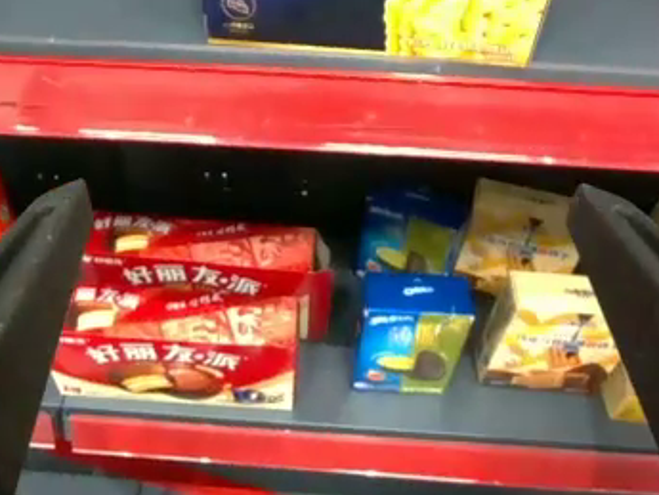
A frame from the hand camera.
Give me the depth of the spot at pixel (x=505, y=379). approximately 62.3 centimeters
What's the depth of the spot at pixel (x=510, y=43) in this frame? approximately 28.0 centimeters
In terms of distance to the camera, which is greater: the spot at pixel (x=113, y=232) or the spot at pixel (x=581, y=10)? the spot at pixel (x=113, y=232)
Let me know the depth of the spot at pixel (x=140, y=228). approximately 59.5 centimeters
